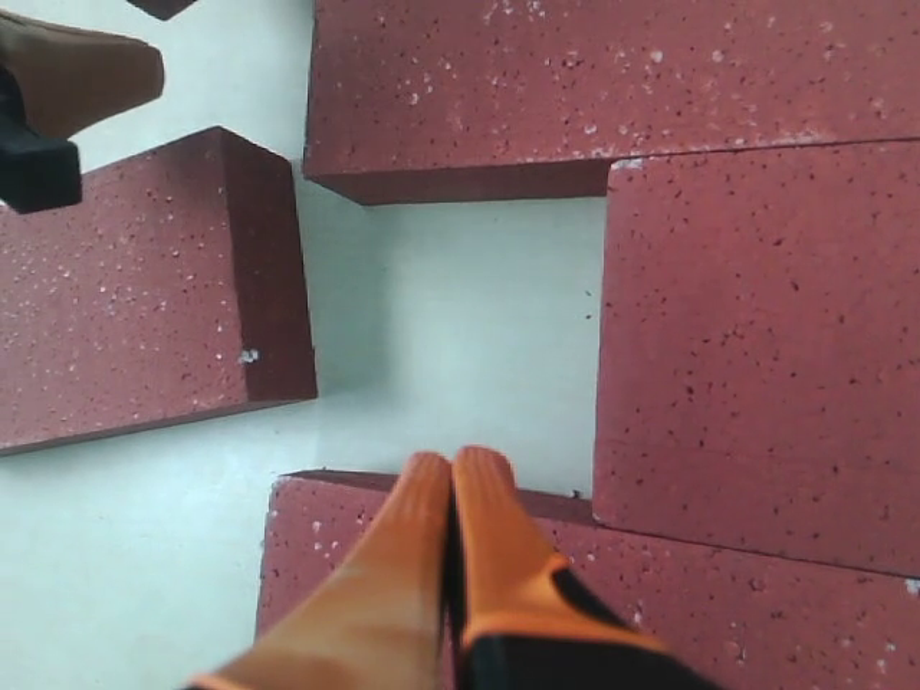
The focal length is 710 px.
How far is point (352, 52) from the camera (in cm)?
29.0
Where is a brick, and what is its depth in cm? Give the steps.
Pixel: (154, 295)
Edges: (120, 162), (165, 424)
Size in the image = √((165 - 120)² + (424 - 162)²) = 266 px
Actual size ≈ 10.7 cm
Distance from the camera = focal length × actual size / size in the image = 710 × 10.7 / 266 = 28.6 cm
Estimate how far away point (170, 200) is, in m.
0.274
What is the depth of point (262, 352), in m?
0.273
